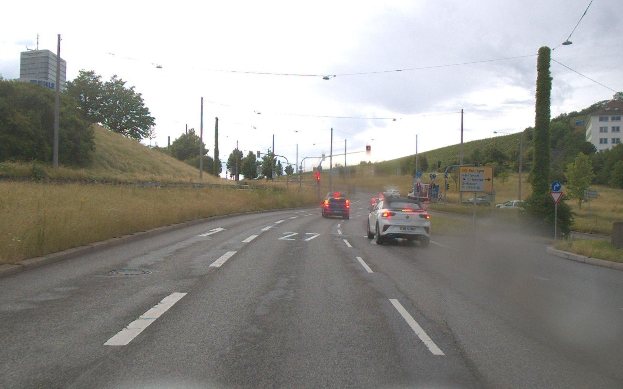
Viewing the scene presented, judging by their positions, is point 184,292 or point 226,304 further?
point 184,292

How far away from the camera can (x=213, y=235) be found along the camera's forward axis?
2022 cm

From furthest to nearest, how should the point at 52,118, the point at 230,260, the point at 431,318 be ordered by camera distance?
the point at 52,118, the point at 230,260, the point at 431,318

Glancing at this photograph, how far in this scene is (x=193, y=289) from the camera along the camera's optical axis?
9.05 m

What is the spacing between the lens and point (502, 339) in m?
6.34

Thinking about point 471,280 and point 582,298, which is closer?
point 582,298

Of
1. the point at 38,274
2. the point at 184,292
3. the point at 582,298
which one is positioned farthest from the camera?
the point at 38,274

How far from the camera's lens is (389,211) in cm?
1852

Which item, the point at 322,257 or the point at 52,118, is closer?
the point at 322,257

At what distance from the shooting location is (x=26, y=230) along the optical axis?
11220 millimetres

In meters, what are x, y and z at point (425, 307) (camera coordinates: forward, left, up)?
(8.13, -1.63, -1.54)

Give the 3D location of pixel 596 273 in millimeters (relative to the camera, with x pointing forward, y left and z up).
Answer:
(13334, -6659, -1756)

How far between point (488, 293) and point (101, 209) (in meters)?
11.7

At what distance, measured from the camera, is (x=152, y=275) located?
10.5m

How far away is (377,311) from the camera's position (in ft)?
25.2

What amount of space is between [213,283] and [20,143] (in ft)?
127

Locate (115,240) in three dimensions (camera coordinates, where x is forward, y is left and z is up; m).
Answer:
(15.46, 5.34, -1.21)

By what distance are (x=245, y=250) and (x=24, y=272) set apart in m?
6.00

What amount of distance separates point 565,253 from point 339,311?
12.3 meters

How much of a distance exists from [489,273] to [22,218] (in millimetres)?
9890

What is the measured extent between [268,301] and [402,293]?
2.33 meters

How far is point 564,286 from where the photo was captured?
10.7 m

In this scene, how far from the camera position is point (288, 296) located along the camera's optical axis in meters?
8.61
